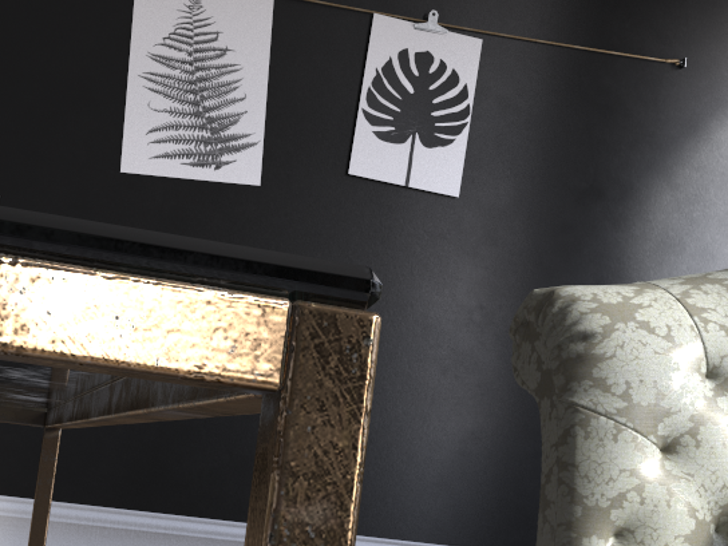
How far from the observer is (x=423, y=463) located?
402 cm

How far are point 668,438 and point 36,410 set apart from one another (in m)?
1.16

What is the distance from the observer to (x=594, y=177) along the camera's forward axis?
4.35 meters

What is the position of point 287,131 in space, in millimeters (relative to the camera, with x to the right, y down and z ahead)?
(-260, -471, 4023)

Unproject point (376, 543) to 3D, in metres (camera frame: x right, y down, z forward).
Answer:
(0.04, 0.91, 3.92)

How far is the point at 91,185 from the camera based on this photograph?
3800 millimetres

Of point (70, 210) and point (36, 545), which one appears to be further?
point (70, 210)

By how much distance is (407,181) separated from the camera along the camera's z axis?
13.5ft

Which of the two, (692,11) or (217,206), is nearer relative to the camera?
(217,206)

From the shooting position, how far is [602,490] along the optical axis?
6.96ft

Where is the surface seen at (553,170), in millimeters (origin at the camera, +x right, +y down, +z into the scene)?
(665, -357, 4305)

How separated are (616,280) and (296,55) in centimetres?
138

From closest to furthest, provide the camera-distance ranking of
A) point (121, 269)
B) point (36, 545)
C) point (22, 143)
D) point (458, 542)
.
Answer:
1. point (121, 269)
2. point (36, 545)
3. point (22, 143)
4. point (458, 542)

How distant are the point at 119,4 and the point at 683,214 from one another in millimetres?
2129

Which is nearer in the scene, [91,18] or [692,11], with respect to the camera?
[91,18]

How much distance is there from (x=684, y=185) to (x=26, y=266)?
4.37 metres

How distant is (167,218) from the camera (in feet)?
12.7

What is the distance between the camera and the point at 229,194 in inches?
155

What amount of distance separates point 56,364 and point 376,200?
382 centimetres

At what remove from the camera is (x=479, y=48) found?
4.26 meters

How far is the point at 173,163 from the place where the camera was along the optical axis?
12.8 ft

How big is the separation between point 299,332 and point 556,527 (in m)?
1.92

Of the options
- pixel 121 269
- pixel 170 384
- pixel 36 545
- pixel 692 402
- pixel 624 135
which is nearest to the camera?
pixel 121 269
